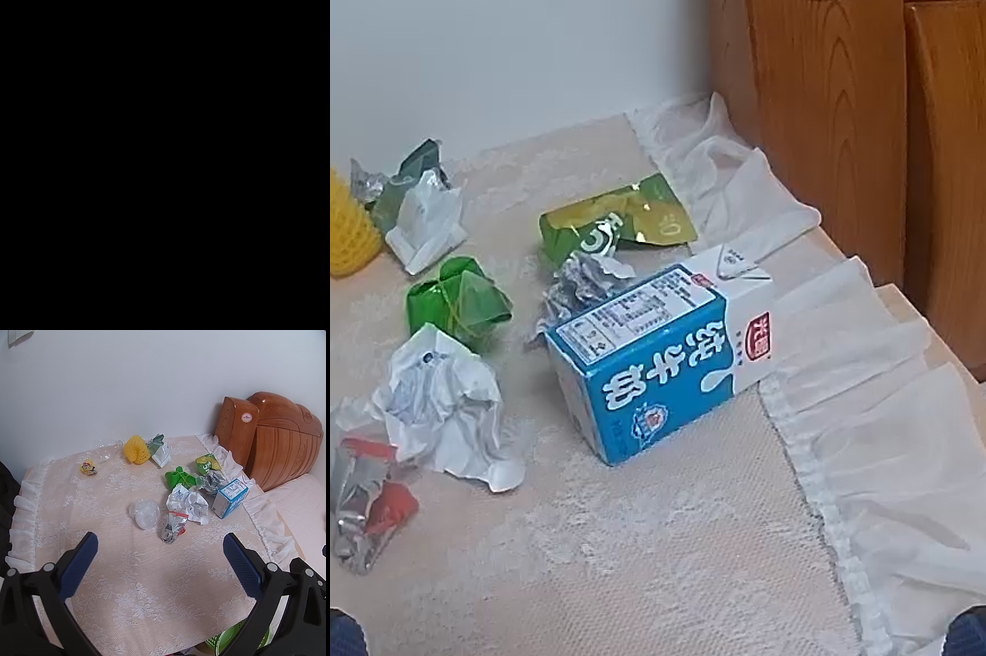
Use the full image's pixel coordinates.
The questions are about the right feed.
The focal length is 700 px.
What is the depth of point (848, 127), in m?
0.506
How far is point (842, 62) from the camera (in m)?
0.470
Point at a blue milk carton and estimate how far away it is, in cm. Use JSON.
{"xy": [655, 376], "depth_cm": 31.8}
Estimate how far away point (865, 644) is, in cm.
26.7
